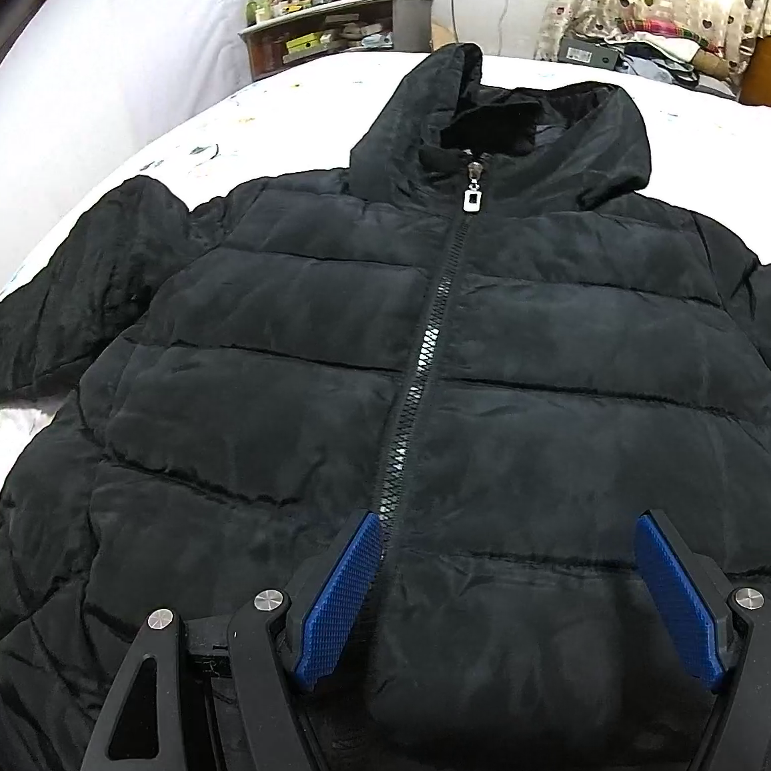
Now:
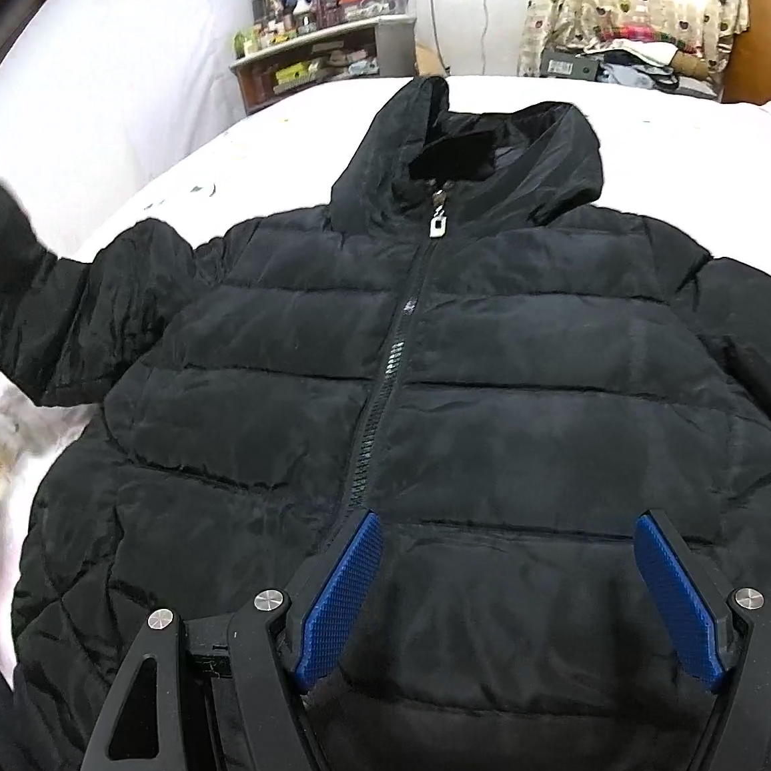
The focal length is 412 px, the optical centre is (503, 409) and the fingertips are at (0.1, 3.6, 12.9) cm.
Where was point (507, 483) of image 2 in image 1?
[568, 506]
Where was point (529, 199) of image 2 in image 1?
[575, 180]
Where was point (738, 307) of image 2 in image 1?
out of view
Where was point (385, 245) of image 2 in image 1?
[412, 217]
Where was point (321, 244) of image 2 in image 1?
[339, 209]
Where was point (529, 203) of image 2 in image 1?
[576, 185]
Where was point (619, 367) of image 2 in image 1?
[683, 375]
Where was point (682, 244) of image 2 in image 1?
[733, 245]
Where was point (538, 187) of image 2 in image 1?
[586, 169]
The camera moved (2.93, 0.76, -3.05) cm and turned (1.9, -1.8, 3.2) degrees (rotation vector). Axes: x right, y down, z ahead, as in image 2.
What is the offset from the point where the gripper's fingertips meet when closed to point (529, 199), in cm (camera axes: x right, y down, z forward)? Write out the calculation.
Same point in image 1: (575, 180)
Lens distortion: too large to triangulate
Depth ≈ 28.9 cm
Right of the camera ≈ 2.0 cm
Down from the camera ≈ -16.3 cm
From the fingertips = (right, down, depth) − fingertips = (2.0, -16.3, 28.9) − (0.1, 3.6, 12.9) = (1.9, -19.9, 16.0) cm
Would the fingertips close on that exact spot? no
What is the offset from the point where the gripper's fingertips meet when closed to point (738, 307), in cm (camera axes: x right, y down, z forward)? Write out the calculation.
Same point in image 1: out of view, so can't triangulate
Depth ≈ 23.4 cm
Right of the camera ≈ 15.5 cm
Down from the camera ≈ -6.8 cm
From the fingertips = (right, down, depth) − fingertips = (15.5, -6.8, 23.4) − (0.1, 3.6, 12.9) = (15.4, -10.4, 10.5) cm
Would the fingertips close on that exact spot? no
